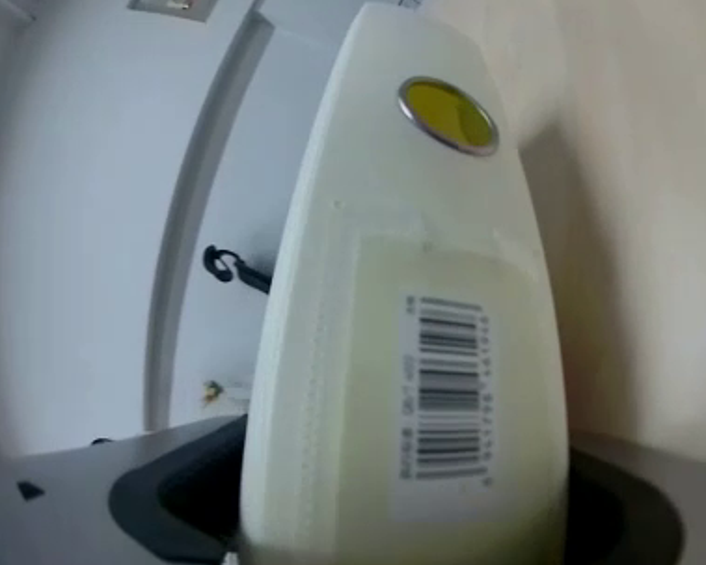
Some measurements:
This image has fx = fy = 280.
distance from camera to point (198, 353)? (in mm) About 1698 mm
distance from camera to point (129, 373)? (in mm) About 1485 mm
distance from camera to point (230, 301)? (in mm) About 1674 mm
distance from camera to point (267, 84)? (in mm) About 1400 mm
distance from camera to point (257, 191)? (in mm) About 1560 mm
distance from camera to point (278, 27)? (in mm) About 1296 mm
